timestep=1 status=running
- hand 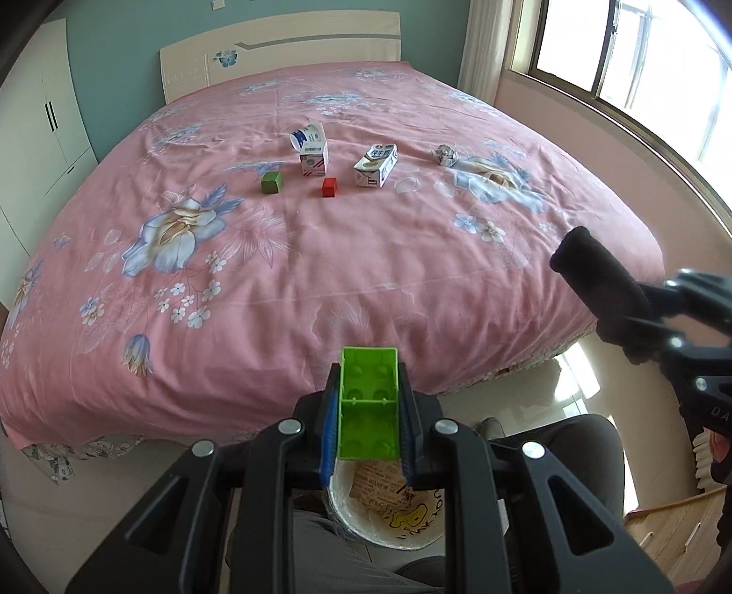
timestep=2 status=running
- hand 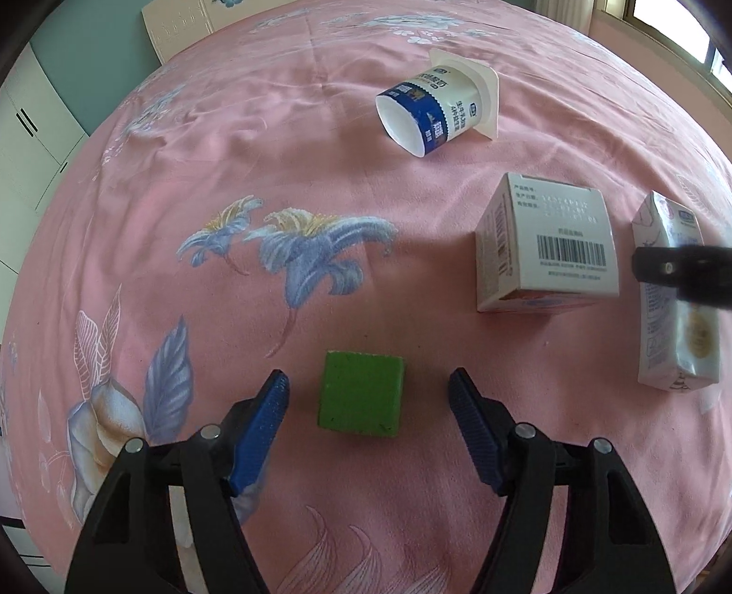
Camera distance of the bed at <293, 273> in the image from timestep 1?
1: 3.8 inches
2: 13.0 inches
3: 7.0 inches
2
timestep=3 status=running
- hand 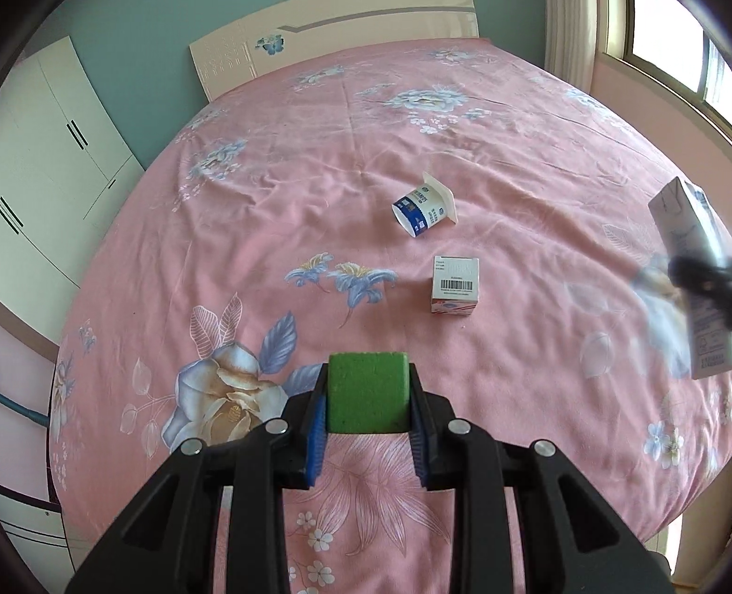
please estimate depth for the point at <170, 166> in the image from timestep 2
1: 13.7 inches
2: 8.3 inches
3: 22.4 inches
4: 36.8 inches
2
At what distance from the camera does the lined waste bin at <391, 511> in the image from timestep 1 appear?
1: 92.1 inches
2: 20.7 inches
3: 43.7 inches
2
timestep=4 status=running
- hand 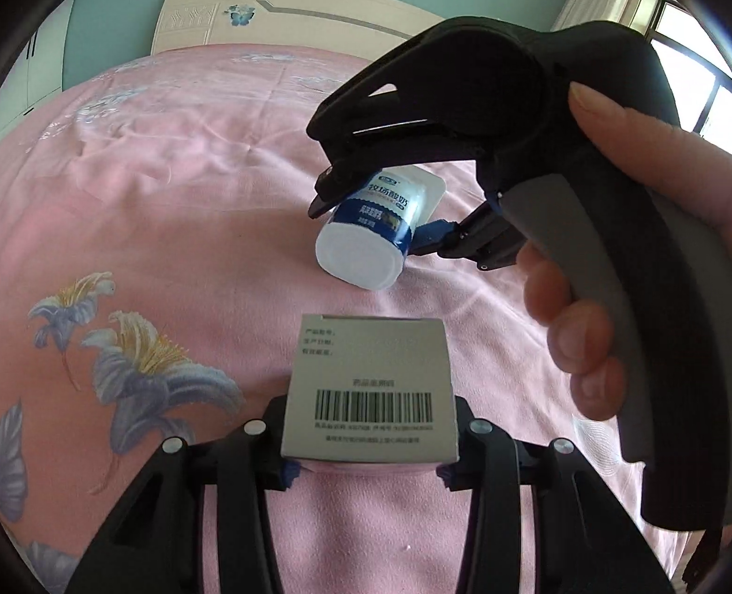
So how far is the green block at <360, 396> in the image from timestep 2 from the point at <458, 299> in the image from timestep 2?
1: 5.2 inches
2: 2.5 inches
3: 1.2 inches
2
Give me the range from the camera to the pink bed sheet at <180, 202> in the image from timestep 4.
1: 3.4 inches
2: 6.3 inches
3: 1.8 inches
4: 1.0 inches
2
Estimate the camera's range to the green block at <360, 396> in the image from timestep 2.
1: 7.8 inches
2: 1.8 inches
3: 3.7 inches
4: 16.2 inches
3
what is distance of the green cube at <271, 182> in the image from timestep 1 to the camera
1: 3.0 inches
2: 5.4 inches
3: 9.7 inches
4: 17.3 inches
4
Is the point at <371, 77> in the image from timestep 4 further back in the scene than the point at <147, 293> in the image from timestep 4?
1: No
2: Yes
1
